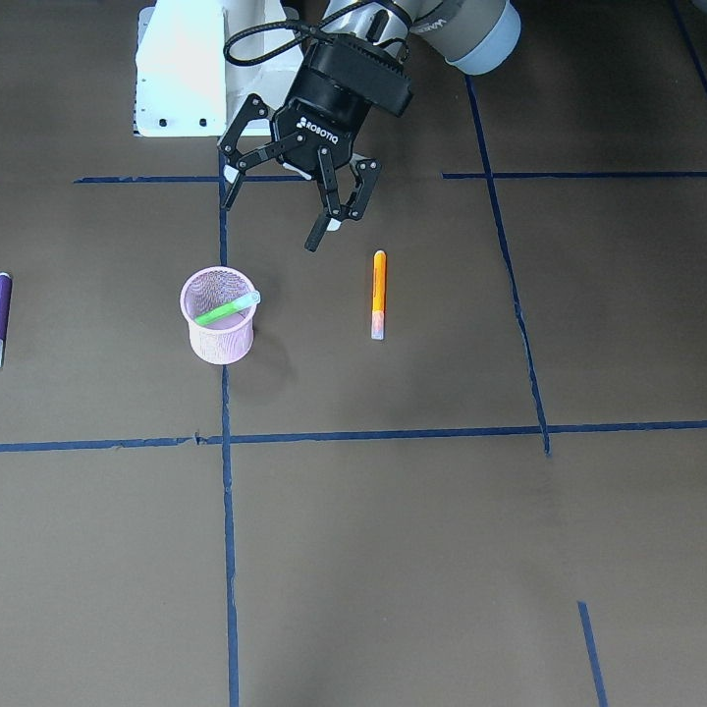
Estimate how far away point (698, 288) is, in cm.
96.2
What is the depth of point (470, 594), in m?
0.772
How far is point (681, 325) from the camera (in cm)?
92.9
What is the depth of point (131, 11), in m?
1.124
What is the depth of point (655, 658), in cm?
75.3
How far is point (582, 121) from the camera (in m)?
1.072
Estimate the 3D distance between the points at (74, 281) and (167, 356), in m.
0.173
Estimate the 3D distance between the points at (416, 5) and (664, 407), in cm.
60.6
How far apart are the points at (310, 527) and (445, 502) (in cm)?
16.7
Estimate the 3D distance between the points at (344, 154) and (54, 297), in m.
0.460
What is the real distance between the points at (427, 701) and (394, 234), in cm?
59.9
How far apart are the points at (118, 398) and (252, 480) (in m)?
0.199
